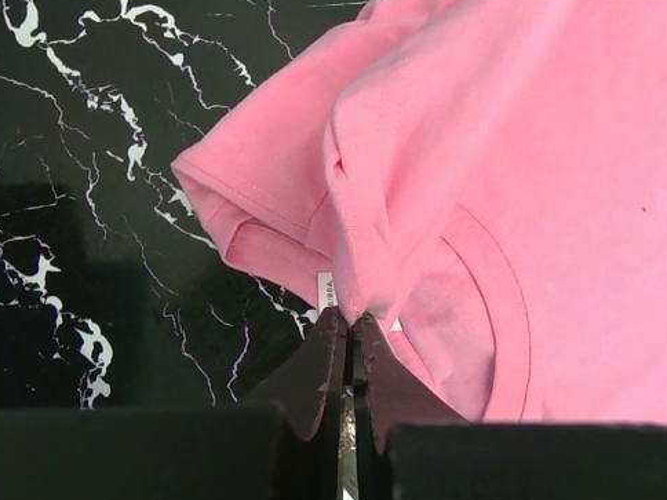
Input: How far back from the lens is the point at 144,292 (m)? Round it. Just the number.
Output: 0.29
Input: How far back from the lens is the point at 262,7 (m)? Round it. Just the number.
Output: 0.30
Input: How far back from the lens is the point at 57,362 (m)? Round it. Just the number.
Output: 0.29
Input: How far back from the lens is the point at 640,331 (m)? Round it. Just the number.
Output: 0.25
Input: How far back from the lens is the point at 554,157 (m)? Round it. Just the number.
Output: 0.27
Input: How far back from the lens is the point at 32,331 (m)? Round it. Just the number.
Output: 0.30
